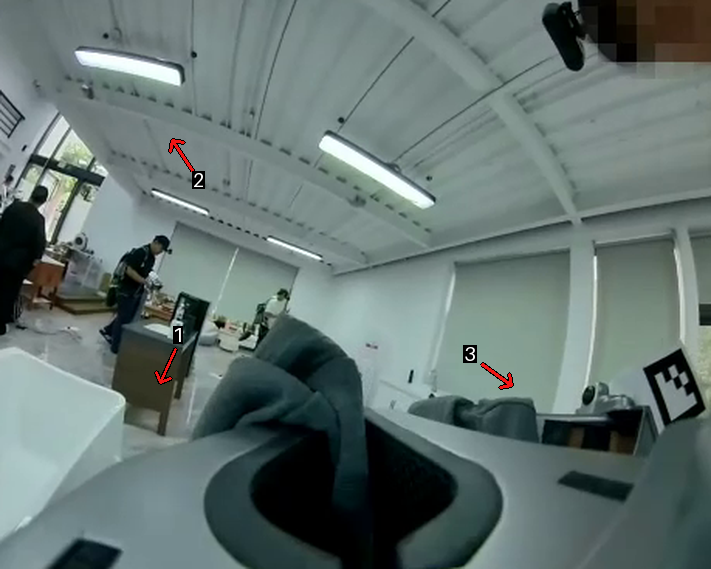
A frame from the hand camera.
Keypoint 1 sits 1.29 metres from the camera.
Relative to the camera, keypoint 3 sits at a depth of 2.07 metres.
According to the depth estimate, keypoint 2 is 2.40 metres from the camera.
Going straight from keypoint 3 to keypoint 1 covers 3.12 metres.
